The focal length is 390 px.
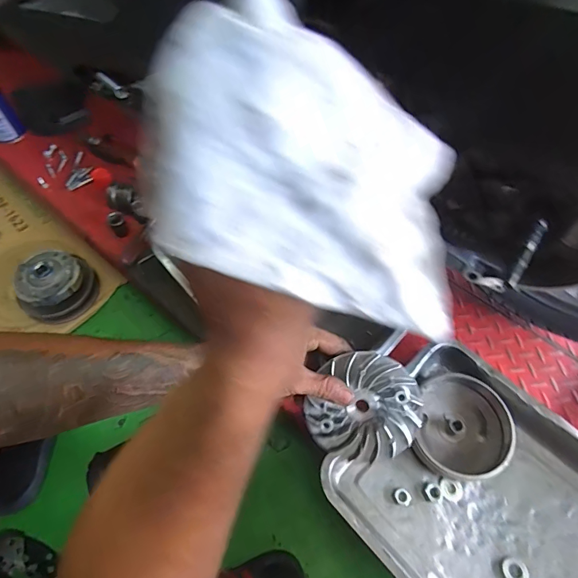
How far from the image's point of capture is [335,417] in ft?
1.297

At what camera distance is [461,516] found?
49.0 cm

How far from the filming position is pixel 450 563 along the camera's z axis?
45.9 cm

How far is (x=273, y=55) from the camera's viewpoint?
10.5 centimetres

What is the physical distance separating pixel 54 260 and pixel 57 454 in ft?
1.165

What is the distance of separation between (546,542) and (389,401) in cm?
31.3

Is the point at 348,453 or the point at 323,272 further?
the point at 348,453

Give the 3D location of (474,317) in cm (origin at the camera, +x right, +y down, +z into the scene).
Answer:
(30.3, 4.7, 63.6)

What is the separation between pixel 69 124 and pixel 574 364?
1.039 metres

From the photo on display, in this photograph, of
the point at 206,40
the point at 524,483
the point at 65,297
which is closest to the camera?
the point at 206,40

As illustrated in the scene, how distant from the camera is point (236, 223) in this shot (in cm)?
12.6

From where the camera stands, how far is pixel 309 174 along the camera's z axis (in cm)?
11.9

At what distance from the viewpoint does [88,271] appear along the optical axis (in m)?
0.822

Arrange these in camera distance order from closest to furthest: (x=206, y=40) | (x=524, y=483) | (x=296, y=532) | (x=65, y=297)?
(x=206, y=40)
(x=524, y=483)
(x=296, y=532)
(x=65, y=297)

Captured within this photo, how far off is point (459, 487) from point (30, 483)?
0.648 metres

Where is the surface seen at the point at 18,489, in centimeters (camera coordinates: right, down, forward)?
(-42.9, 31.7, 61.6)

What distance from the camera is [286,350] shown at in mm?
173

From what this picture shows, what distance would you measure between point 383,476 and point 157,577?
1.206 ft

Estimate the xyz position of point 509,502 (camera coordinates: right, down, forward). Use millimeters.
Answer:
(283, 274, 500)

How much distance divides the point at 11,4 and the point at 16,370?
1.671ft

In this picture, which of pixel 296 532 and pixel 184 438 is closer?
pixel 184 438

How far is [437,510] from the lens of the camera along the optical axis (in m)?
0.494

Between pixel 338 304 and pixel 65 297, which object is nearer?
pixel 338 304
